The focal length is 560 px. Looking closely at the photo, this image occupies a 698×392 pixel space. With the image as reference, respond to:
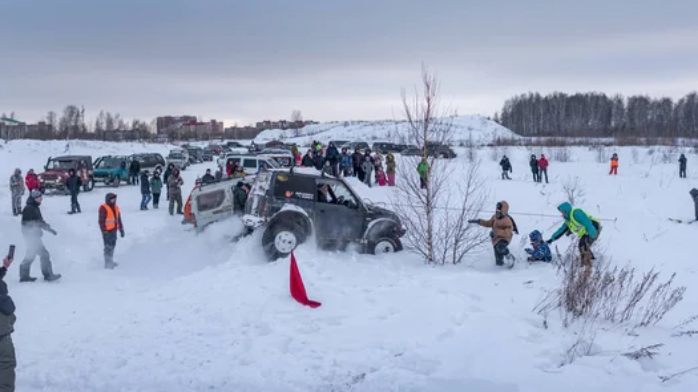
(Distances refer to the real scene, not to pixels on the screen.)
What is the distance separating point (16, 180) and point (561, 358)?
17.5m

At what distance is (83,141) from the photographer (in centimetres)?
6360

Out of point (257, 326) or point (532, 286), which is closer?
point (257, 326)

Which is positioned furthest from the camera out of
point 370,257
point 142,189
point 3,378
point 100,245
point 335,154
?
point 335,154

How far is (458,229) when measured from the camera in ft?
37.6

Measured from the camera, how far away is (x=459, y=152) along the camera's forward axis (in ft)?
170

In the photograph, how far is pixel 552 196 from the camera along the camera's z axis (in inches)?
927

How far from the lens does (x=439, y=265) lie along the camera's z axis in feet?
37.0

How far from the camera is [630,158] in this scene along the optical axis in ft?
154

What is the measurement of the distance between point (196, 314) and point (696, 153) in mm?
48792

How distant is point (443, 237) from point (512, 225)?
144 centimetres

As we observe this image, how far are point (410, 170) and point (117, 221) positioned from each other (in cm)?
634

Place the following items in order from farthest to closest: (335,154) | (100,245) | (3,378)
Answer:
(335,154), (100,245), (3,378)

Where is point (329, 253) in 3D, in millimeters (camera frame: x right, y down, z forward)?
(-399, 1142, 11288)

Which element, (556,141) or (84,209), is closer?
(84,209)

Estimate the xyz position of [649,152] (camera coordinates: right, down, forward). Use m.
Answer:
(25.40, -3.72, 47.65)

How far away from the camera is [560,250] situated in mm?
13726

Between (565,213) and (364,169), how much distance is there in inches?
570

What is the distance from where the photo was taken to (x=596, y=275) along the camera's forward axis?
762 centimetres

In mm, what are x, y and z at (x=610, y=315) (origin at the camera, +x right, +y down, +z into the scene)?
(3503, 1599, 7579)

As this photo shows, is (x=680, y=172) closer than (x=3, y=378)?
No

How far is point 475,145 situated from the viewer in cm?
5968

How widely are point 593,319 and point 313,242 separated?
575 cm
